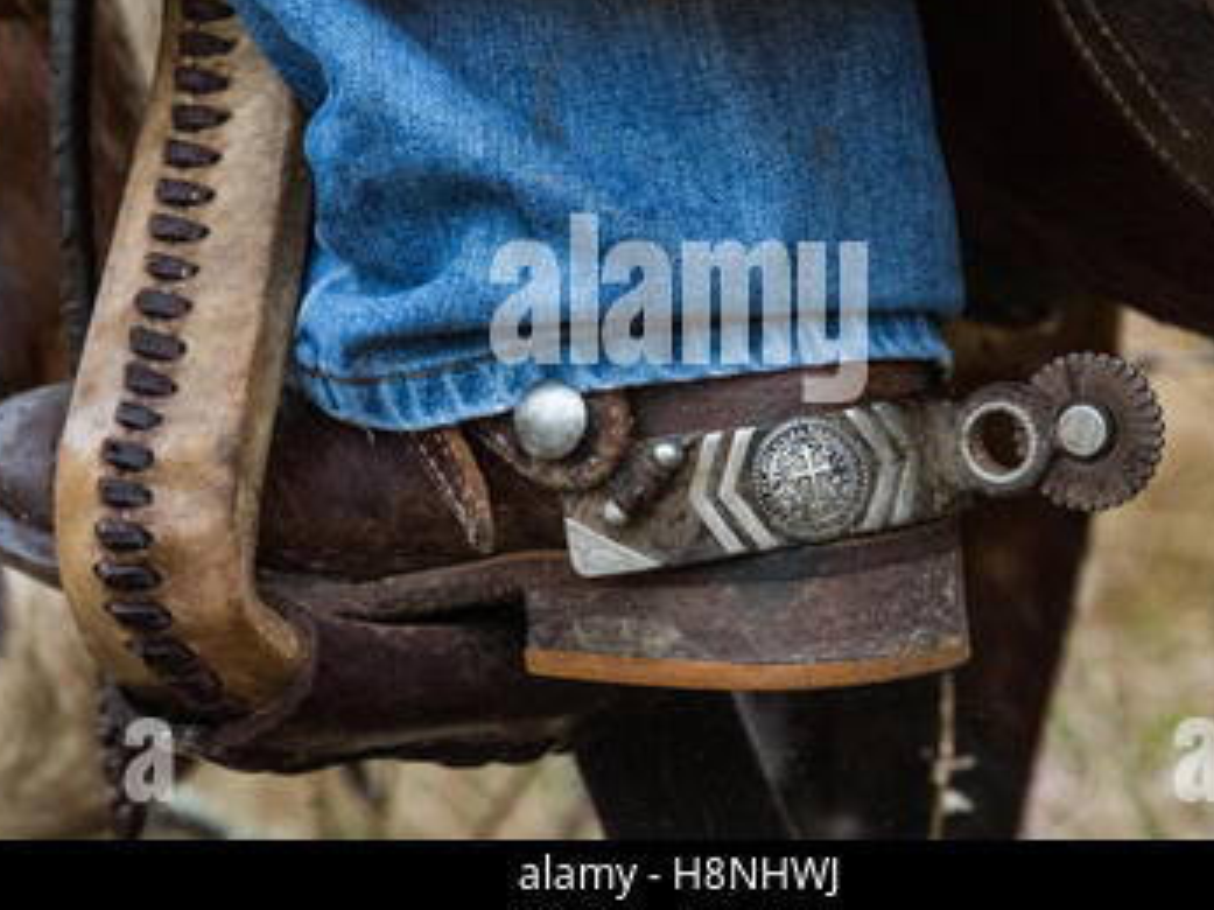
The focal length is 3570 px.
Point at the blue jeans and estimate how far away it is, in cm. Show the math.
Position in the image: (600, 173)
Edge pixels: (313, 166), (942, 187)
Apparent size = sqrt((942 - 313)**2 + (187 - 166)**2) = 629 px
True size ~ 17.8 cm
Distance from the camera = focal length * true size / apparent size = 3570 * 17.8 / 629 = 101.0 cm
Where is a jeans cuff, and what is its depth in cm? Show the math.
Position in the image: (509, 379)
Edge pixels: (313, 400), (942, 344)
Apparent size = sqrt((942 - 313)**2 + (400 - 344)**2) = 631 px
True size ~ 18.4 cm
Distance from the camera = focal length * true size / apparent size = 3570 * 18.4 / 631 = 104.1 cm
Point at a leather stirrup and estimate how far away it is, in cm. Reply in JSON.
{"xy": [190, 376], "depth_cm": 104.7}
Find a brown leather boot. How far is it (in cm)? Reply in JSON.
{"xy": [467, 519], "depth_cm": 104.8}
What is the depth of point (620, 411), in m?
1.015
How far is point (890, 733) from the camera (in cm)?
150.9
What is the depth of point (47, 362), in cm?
146.2
